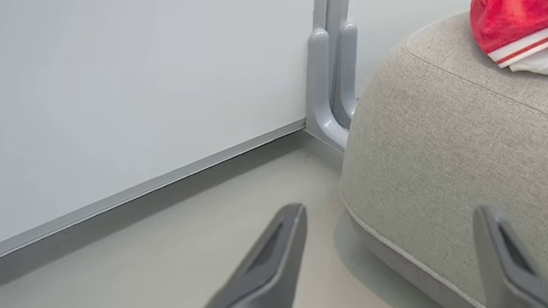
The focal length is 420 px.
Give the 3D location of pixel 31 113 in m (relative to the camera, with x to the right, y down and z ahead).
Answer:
(-0.245, -0.039, 0.496)

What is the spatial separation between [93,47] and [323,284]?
39.3 cm

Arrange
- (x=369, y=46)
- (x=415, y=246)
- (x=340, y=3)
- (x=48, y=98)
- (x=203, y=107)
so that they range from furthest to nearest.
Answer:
(x=369, y=46), (x=340, y=3), (x=203, y=107), (x=48, y=98), (x=415, y=246)

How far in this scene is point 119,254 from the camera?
0.619m

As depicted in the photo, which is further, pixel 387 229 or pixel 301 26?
pixel 301 26

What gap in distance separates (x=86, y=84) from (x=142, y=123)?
0.272ft

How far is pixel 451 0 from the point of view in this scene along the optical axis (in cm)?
89.2

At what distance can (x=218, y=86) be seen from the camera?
0.625 m

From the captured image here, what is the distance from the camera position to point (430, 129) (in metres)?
0.380

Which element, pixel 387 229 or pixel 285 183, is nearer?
pixel 387 229

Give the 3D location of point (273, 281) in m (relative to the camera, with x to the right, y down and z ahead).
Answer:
(0.000, 0.024, 0.079)

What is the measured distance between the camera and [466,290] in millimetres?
400

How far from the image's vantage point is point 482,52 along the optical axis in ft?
1.229

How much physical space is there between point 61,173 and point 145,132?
0.106m

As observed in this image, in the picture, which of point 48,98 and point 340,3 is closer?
point 48,98

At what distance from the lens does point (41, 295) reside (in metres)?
0.568

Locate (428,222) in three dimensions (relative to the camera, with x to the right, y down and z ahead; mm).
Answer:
(160, 70, 408)

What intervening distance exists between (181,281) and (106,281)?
3.66 inches

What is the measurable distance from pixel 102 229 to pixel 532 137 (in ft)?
1.928

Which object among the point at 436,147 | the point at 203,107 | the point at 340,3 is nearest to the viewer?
the point at 436,147

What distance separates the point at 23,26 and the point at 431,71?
1.277ft

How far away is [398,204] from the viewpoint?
434 mm

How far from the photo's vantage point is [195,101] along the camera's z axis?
2.011 feet
